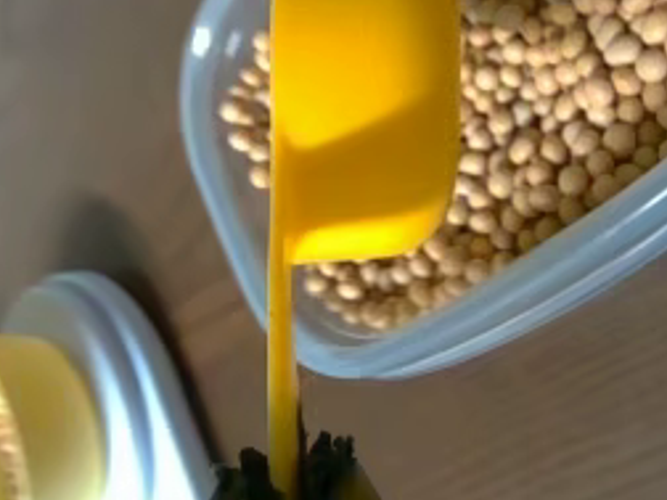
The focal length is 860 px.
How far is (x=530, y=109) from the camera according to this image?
20.3 centimetres

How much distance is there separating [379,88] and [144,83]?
301 mm

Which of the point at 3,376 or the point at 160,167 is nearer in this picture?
the point at 3,376

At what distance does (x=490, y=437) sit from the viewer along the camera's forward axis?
0.280 m

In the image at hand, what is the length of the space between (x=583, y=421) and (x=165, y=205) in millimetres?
216

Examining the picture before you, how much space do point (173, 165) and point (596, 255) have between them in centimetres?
25.4

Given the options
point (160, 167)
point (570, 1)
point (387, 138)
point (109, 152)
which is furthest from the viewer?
point (109, 152)

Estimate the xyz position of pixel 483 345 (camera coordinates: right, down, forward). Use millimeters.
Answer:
(32, 21, 192)

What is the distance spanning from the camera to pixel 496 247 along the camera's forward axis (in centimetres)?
21.1

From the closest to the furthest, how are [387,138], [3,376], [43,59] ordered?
[387,138] < [3,376] < [43,59]

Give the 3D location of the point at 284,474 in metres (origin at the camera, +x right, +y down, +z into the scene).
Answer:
(-0.005, 0.023, 0.090)

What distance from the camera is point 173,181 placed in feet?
1.273

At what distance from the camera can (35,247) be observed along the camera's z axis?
50.2 centimetres

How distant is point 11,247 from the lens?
0.525 meters

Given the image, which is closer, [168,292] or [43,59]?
[168,292]

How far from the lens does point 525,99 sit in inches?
8.02

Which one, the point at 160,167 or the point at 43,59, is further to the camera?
the point at 43,59

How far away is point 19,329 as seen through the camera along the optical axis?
16.81 inches

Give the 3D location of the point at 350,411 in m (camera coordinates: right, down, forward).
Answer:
(0.006, 0.060, 0.323)

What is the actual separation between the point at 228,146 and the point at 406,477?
0.137 meters

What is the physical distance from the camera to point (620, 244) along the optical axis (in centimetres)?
16.4

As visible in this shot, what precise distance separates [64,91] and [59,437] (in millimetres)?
190

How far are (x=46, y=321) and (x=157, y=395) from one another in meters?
0.072
